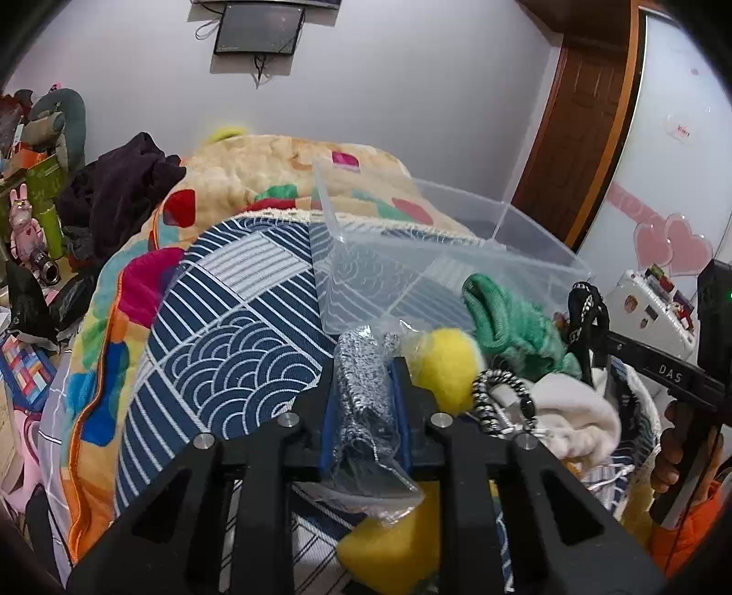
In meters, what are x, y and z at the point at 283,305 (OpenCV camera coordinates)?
(-0.057, 0.006, 0.188)

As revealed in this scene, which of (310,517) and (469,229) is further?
(469,229)

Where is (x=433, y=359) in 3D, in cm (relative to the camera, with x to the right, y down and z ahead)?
(3.2, 3.1, 13.2)

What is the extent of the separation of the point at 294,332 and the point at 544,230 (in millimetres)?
284

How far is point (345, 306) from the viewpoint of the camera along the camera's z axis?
164mm

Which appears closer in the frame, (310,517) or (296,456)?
(296,456)

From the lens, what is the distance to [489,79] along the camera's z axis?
1.359m

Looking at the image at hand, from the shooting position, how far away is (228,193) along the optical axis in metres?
0.514

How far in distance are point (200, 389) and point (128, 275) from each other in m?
0.356

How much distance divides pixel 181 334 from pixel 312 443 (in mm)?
126

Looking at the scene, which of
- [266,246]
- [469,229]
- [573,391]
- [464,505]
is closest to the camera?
[464,505]

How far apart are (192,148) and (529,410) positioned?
162.2 centimetres

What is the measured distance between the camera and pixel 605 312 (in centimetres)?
16.3

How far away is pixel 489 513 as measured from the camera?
0.142 ft

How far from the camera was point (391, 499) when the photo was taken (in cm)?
7.5

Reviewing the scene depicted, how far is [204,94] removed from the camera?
3.090 ft

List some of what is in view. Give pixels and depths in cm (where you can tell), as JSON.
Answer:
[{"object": "yellow fuzzy ball", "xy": [446, 361], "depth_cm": 13.0}, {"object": "yellow sponge", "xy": [389, 553]}, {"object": "colourful fleece blanket", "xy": [256, 169], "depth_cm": 58.7}, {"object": "clear plastic bag", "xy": [361, 389]}, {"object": "black-and-white cord ring", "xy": [501, 396]}]

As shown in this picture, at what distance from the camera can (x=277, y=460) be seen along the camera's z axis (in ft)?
0.197
